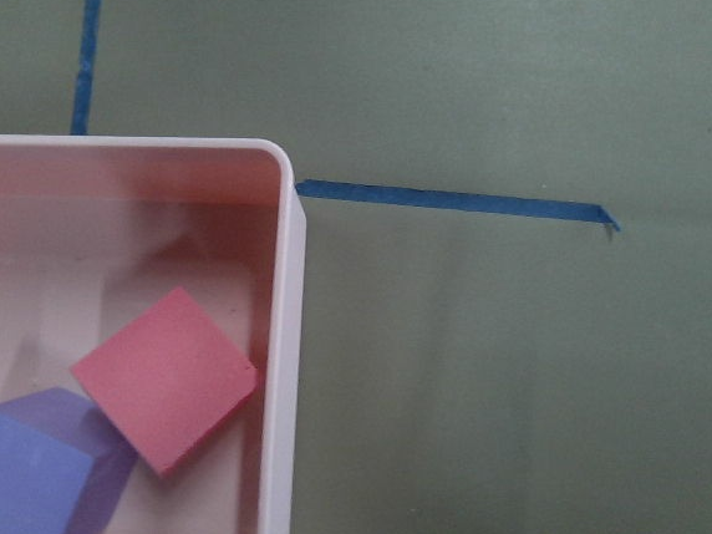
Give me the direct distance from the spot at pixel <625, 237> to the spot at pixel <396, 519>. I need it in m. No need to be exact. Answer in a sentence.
The distance is about 0.20 m.
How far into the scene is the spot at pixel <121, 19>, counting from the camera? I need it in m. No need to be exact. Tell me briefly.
Estimated at 0.35 m.
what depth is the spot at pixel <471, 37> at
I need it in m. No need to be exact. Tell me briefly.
Depth: 0.33 m.
